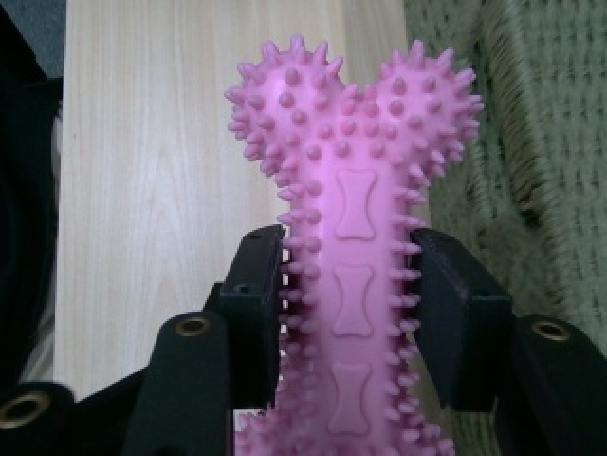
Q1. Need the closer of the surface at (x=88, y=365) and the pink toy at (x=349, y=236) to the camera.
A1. It's the pink toy at (x=349, y=236).

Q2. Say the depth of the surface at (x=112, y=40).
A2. Roughly 29.2 cm.

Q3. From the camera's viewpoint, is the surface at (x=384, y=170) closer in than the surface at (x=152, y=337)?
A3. yes

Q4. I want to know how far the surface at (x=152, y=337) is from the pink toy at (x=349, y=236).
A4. Best guess: 20.6 cm.

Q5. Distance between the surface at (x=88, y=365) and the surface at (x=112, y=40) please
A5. The distance is about 22.0 cm.

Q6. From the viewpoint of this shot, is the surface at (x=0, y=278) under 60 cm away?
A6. yes

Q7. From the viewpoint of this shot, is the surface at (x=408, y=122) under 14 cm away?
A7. yes

